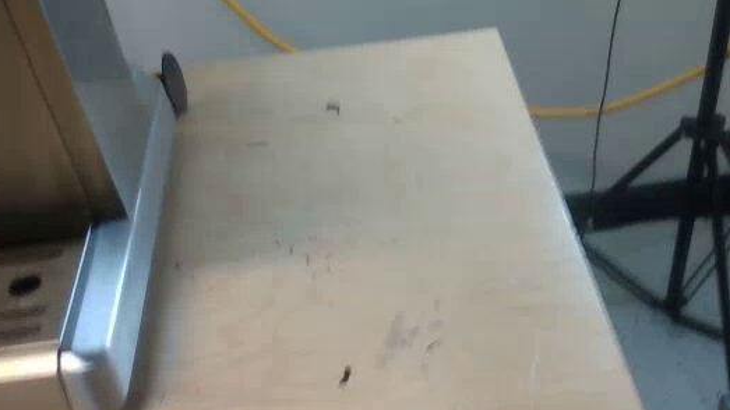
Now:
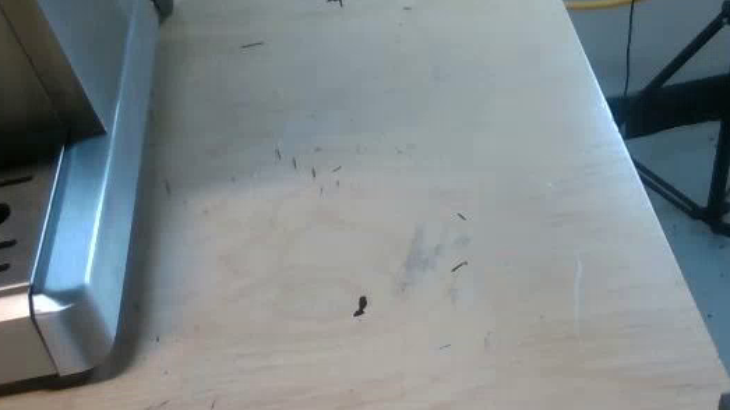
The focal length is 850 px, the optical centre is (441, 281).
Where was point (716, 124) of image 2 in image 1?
[675, 224]
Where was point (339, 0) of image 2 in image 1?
[337, 109]
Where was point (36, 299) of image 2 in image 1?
[63, 357]
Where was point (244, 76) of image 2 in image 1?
[249, 169]
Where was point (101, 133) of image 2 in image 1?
[124, 216]
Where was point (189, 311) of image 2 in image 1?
[192, 375]
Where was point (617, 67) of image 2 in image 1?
[585, 168]
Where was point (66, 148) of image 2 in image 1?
[93, 228]
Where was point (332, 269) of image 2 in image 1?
[321, 343]
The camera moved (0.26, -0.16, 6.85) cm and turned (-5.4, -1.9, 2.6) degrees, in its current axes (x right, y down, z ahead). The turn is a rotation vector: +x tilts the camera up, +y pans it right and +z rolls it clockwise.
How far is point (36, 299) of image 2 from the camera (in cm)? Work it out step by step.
Match in image 1: (63, 357)
Lens distortion: small
Corrected for the turn = (63, 357) rotated by (5.4, 1.9, -2.6) degrees = (100, 292)
Parallax in x = 100 - 36 = 64 px
Pixels from centre = 100 - 441 = -341 px
Depth = (focal length · move right - pixels from centre · move ahead) / parallax = (850 · 0.26 - (-341) · 6.85) / 64 = (221 - (-2335.85)) / 64 = 2556.85 / 64 = 40.0 cm
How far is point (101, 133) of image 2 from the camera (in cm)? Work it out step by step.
Match in image 1: (124, 216)
Lens distortion: small
Corrected for the turn = (124, 216) rotated by (5.4, 1.9, -2.6) degrees = (148, 150)
Parallax in x = 148 - 101 = 47 px
Pixels from centre = 148 - 441 = -293 px
Depth = (focal length · move right - pixels from centre · move ahead) / parallax = (850 · 0.26 - (-293) · 6.85) / 47 = (221 - (-2007.05)) / 47 = 2228.05 / 47 = 47.4 cm
